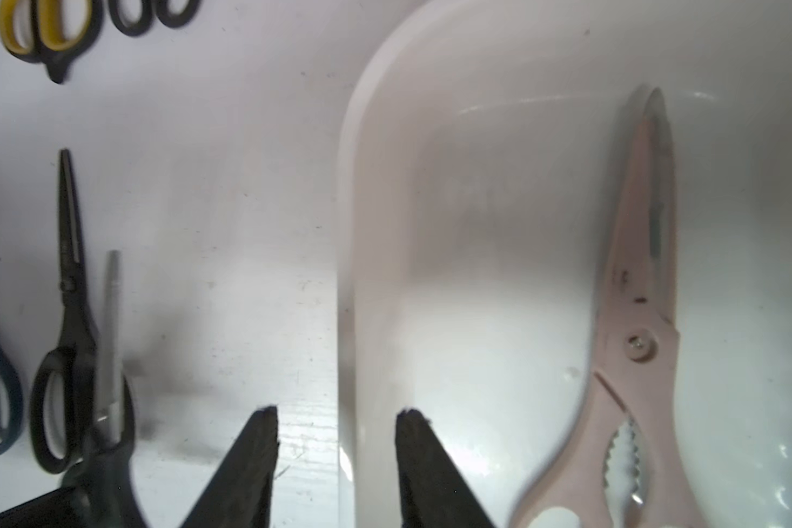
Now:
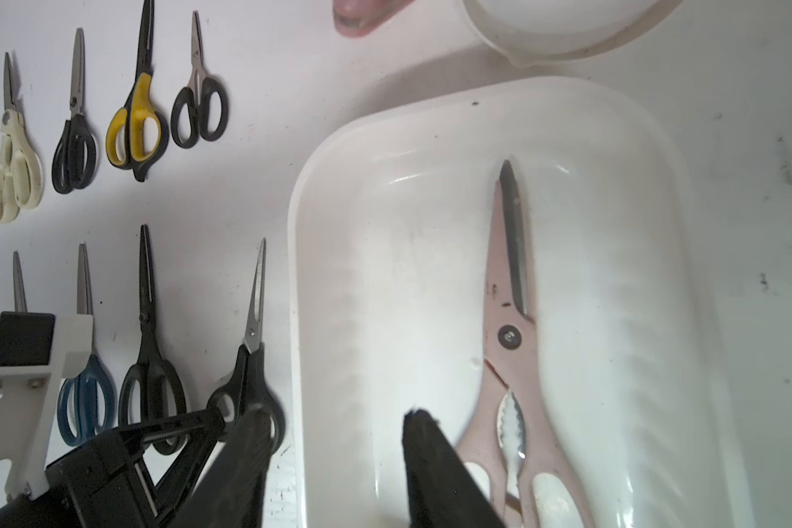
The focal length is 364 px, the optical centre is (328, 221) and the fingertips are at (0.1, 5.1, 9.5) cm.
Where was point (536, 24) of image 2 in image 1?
out of view
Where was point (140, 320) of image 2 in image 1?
[61, 289]
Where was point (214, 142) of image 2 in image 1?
[179, 31]
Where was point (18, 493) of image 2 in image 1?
out of view
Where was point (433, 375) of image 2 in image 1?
[505, 388]
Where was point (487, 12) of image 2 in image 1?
out of view
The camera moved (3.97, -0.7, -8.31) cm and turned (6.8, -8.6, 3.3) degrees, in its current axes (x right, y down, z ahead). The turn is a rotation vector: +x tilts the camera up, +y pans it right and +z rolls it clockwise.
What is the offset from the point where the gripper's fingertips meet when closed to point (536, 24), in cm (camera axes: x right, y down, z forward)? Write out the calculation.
Same point in image 1: out of view, so can't triangulate
Depth ~ 18.2 cm
Right of the camera ~ 10.5 cm
Down from the camera ~ -9.2 cm
From the fingertips = (right, down, depth) - fingertips = (10.5, -9.2, 18.2) - (0.1, 5.1, 9.5) = (10.4, -14.3, 8.7) cm
If I closed now, would that point be between the fingertips? no
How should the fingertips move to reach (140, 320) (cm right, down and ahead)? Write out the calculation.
Same point in image 1: (61, 289)
Lens distortion: small, but non-square pixels can throw off triangulation
Depth ~ 30.1 cm
Right of the camera ~ -15.6 cm
Down from the camera ~ 7.7 cm
From the fingertips = (right, down, depth) - fingertips = (-15.6, 7.7, 30.1) - (0.1, 5.1, 9.5) = (-15.7, 2.6, 20.6) cm
If I closed now, would that point be between the fingertips? no
